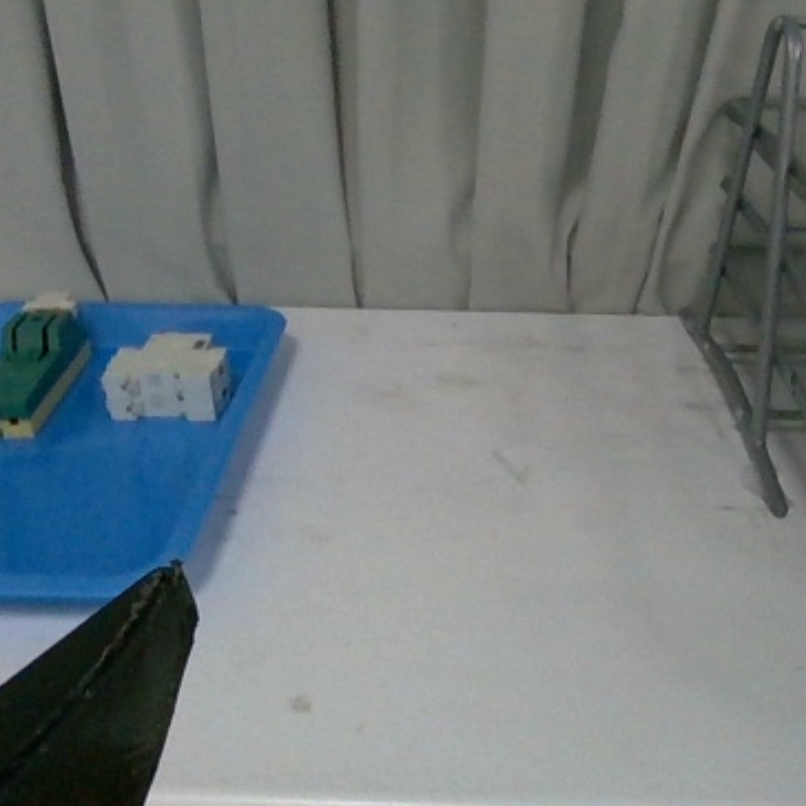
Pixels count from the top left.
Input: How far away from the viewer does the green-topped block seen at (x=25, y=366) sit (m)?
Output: Its depth is about 0.612 metres.
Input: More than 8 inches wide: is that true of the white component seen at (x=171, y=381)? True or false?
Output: false
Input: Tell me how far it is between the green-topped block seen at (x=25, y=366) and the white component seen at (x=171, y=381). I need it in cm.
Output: Roughly 11.3 centimetres.
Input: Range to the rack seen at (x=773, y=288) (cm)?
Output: The camera is 53.1 centimetres from the rack seen at (x=773, y=288).
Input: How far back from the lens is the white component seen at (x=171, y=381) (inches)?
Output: I'd say 23.1 inches.
